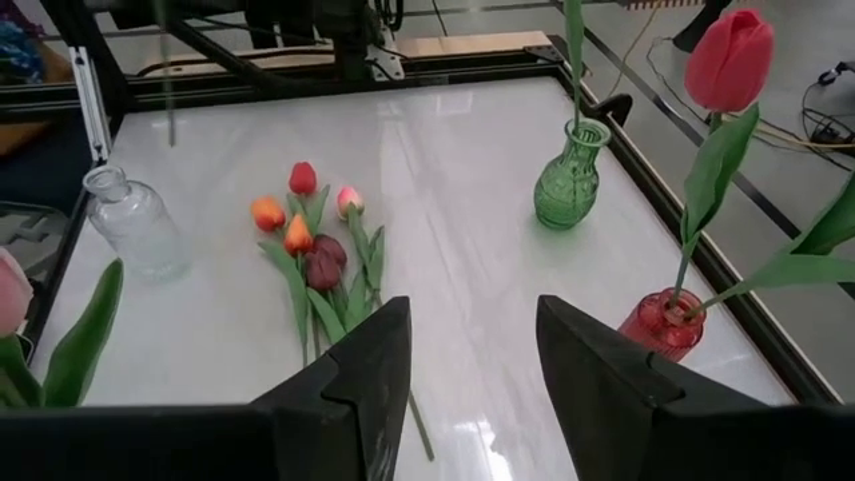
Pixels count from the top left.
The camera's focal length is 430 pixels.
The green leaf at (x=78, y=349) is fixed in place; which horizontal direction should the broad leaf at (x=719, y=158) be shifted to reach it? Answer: Left.
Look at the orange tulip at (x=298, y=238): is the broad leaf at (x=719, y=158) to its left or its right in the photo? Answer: Right.
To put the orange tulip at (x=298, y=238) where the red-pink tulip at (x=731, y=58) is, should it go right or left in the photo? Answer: Right.
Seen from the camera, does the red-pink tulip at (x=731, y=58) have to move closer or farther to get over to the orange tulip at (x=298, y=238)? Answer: Farther.
